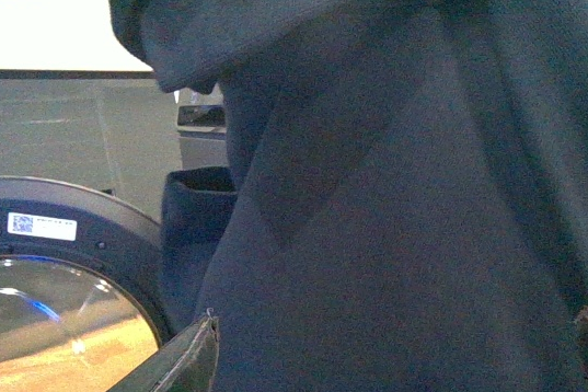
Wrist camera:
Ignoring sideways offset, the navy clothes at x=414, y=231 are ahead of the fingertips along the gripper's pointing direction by 6.1 centimetres.
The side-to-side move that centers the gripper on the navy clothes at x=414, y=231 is 1.6 centimetres right.
